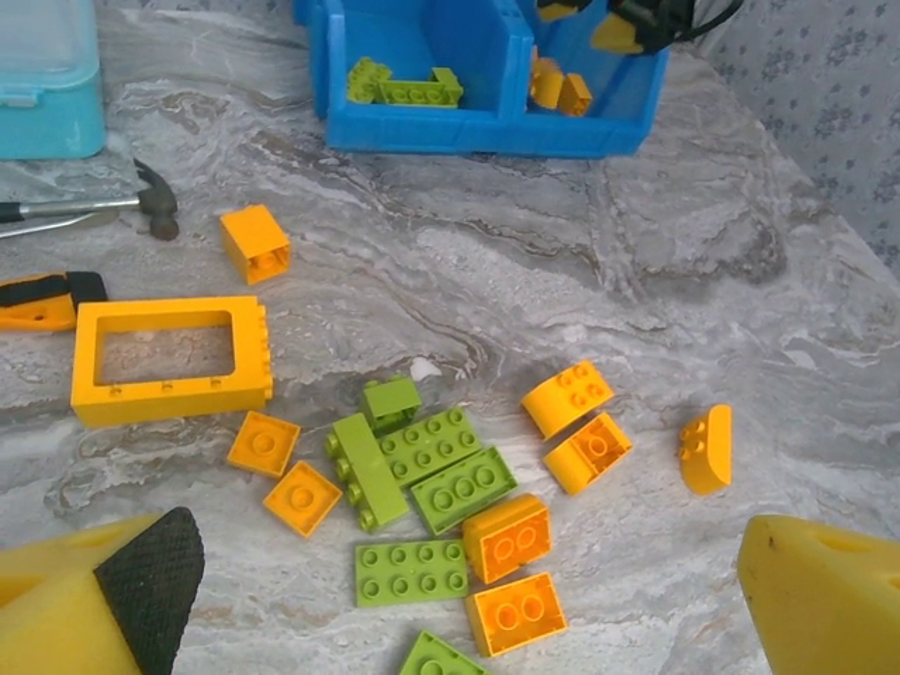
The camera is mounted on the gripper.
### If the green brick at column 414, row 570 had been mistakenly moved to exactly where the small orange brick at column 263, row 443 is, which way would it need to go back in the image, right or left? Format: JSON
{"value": "right"}

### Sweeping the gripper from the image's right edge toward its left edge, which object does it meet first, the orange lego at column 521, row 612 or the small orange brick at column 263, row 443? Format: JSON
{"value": "the orange lego"}

